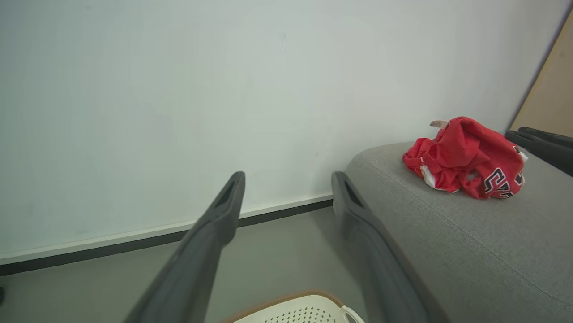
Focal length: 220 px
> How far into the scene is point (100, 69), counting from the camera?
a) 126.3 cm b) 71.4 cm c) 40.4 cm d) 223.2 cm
c
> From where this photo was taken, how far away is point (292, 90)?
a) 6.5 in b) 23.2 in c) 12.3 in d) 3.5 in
b
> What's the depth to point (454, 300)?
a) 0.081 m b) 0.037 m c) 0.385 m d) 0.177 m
c
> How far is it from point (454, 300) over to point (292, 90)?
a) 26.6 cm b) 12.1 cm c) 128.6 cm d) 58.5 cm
d
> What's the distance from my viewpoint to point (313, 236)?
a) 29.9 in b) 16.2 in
a
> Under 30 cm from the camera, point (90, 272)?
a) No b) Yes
a
